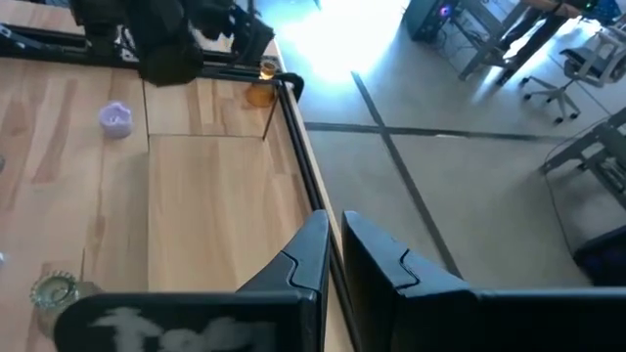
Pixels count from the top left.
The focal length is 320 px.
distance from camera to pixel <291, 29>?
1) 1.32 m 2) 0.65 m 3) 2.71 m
3)
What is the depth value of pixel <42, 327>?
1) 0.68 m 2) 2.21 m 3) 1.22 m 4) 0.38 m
4)
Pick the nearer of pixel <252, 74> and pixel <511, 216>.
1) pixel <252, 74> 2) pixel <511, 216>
1)
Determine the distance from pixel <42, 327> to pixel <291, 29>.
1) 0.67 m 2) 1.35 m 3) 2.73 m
3)
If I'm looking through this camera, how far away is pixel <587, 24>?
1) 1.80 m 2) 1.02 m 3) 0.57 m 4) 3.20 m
4)
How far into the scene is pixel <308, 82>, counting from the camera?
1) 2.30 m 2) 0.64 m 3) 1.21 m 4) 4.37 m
1)
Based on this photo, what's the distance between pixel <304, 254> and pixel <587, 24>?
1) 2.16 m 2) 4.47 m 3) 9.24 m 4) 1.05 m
2)
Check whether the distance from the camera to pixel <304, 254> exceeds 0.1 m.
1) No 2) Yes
1)
